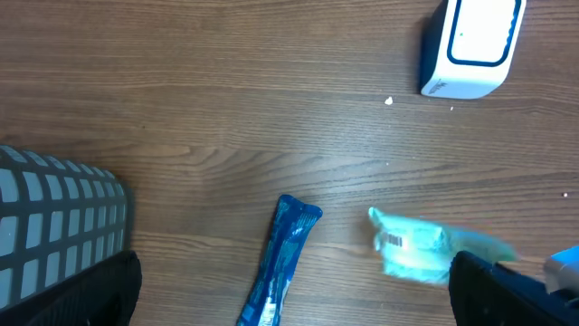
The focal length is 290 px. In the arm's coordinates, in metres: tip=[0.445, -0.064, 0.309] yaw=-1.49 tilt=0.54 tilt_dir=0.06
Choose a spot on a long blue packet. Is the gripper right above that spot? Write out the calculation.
Long blue packet: at (298, 215)
Going straight down, the gripper lands at: (286, 209)
Gap right in the picture: about 0.015 m
Gap up in the picture: about -0.007 m
Picture right, in the arm's axes = (cos(yaw), sin(yaw)) = (cos(-1.49), sin(-1.49)) = (0.081, -0.997)
Picture up, in the arm's axes = (-sin(yaw), cos(yaw)) = (0.997, 0.081)
Move = gap right * picture right + gap up * picture up = 0.015 * (0.081, -0.997) + (-0.007) * (0.997, 0.081) = (-0.006, -0.016) m
New position = tip + move = (0.445, -0.064) + (-0.006, -0.016) = (0.439, -0.080) m
Distance to move = sqrt((-0.006)^2 + (-0.016)^2) = 0.017 m
Lined up (within 0.02 m)? 0.017 < 0.02, so yes
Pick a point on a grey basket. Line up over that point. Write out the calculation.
Grey basket: at (65, 199)
Going straight down, the gripper lands at: (286, 209)
Gap right in the picture: about -0.196 m
Gap up in the picture: about 0.015 m
Picture right, in the arm's axes = (cos(yaw), sin(yaw)) = (cos(-1.49), sin(-1.49)) = (0.081, -0.997)
Picture up, in the arm's axes = (-sin(yaw), cos(yaw)) = (0.997, 0.081)
Move = gap right * picture right + gap up * picture up = -0.196 * (0.081, -0.997) + 0.015 * (0.997, 0.081) = (-0.001, 0.197) m
New position = tip + move = (0.445, -0.064) + (-0.001, 0.197) = (0.444, 0.133) m
Distance to move = sqrt((-0.001)^2 + 0.197^2) = 0.197 m
Already lined up (within 0.02 m)? 0.197 >= 0.02, so no
